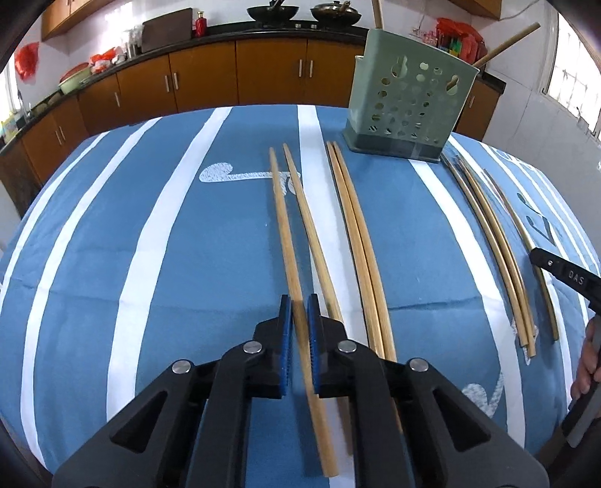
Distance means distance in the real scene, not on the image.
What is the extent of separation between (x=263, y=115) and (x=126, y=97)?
4.408ft

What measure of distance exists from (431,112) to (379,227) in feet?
0.515

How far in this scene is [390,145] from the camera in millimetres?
231

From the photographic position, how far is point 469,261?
155 mm

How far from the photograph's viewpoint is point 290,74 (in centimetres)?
101.3

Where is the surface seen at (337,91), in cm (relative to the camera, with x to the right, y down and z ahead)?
(21.9, -87.7, 112.0)

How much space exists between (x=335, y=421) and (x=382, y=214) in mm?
151

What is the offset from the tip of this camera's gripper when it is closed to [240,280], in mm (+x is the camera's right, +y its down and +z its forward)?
(-35, -12, 5)

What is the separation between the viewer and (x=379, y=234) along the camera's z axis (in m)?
0.165

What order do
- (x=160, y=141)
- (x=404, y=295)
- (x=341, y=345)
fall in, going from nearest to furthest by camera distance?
(x=341, y=345) < (x=404, y=295) < (x=160, y=141)

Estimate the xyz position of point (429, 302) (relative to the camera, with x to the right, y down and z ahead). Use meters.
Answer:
(0.085, 0.039, 0.132)

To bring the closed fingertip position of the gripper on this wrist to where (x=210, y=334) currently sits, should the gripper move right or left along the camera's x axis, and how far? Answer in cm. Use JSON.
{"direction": "left", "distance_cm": 4.9}

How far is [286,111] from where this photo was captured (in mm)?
301

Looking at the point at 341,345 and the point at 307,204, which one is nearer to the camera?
the point at 341,345

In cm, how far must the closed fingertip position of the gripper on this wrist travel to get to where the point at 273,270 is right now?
2.7

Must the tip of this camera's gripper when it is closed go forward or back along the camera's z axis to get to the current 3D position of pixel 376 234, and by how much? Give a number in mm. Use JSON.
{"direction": "forward", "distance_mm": 35}

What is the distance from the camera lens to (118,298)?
0.118 meters

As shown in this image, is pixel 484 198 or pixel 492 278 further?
pixel 484 198

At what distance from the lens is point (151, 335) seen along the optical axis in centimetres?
10.8

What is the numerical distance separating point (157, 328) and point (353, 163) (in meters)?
0.221

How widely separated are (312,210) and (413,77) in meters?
0.170

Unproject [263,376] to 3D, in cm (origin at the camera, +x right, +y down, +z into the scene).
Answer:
(-1.2, 4.4, 6.7)

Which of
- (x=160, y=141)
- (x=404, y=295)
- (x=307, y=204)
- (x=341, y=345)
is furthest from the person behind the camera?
(x=160, y=141)

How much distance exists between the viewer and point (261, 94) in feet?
3.579

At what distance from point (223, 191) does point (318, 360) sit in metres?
0.156

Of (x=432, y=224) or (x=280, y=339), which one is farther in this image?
(x=432, y=224)

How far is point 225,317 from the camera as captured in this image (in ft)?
0.396
